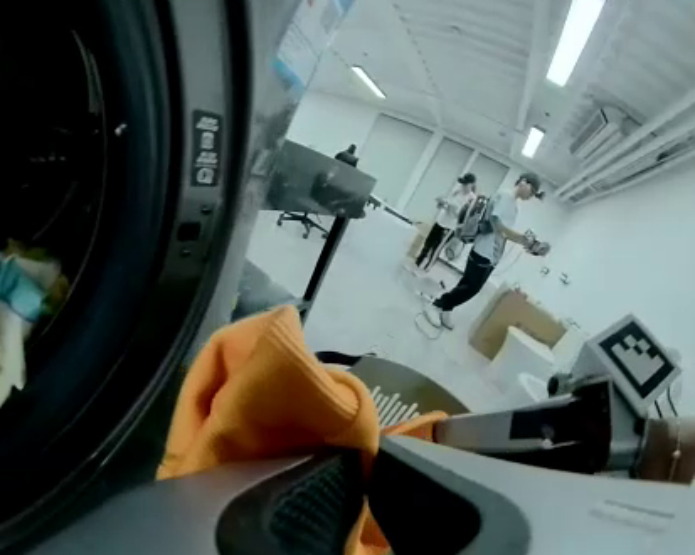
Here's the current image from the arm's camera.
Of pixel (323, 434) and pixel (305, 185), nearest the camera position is pixel (323, 434).
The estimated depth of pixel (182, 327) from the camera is 0.24 metres.
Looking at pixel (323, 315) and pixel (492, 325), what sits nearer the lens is pixel (323, 315).
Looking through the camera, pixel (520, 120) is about 2.94 metres away.
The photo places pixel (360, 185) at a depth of 0.77 metres.
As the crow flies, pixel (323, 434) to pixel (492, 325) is 2.36 metres.
